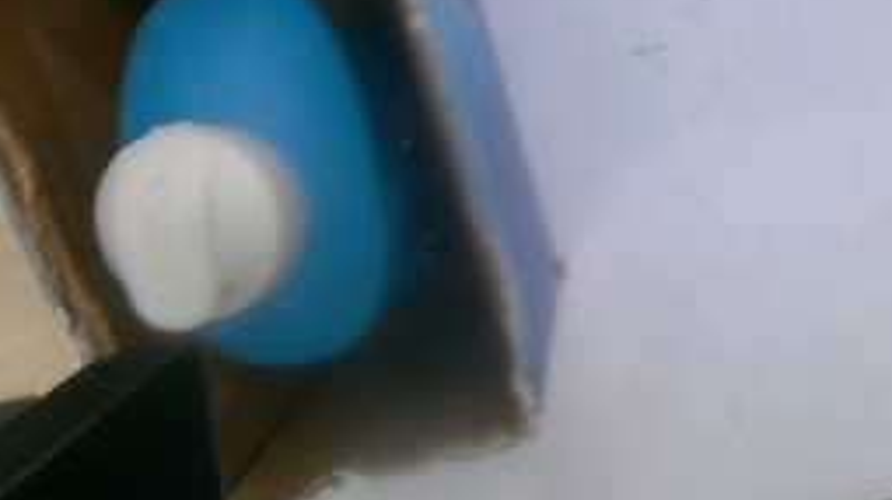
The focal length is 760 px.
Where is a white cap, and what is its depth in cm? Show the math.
Pixel: (197, 225)
Opposite edges: (114, 269), (285, 166)
Apparent size = √((285 − 114)² + (269 − 166)²) = 200 px
Actual size ≈ 3.3 cm
Distance from the camera = focal length × actual size / apparent size = 760 × 3.3 / 200 = 12.5 cm
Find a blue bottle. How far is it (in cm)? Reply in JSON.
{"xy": [271, 162], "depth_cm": 13.3}
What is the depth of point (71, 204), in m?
0.17
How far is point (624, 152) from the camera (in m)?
0.30
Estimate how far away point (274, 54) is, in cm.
14.5
